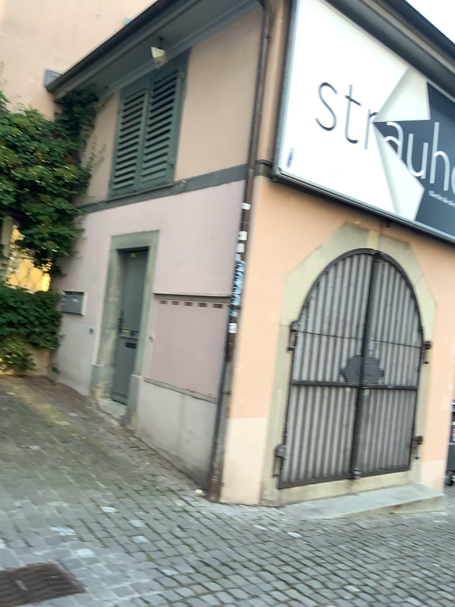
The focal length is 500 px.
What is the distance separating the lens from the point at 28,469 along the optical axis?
3.99 metres

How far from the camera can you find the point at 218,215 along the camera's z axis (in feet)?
15.6

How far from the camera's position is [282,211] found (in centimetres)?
479

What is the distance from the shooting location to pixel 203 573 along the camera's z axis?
2945 millimetres

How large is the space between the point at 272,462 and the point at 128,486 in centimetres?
151

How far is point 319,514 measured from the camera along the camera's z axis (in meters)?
4.64

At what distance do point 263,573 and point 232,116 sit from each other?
393 centimetres

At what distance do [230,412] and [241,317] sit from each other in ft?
2.77

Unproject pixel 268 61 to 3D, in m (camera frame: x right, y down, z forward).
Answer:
(0.37, -2.13, 4.57)

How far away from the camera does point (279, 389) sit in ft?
16.3

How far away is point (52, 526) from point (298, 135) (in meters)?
3.69

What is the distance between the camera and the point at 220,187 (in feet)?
15.7

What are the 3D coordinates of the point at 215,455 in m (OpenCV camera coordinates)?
(-0.10, 1.39, 4.43)

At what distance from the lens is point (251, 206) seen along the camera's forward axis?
14.9 ft

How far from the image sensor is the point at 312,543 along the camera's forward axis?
12.7ft

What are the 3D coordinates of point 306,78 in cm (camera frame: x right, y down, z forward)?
(72, -200, 461)

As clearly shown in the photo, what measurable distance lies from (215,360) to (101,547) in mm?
1901
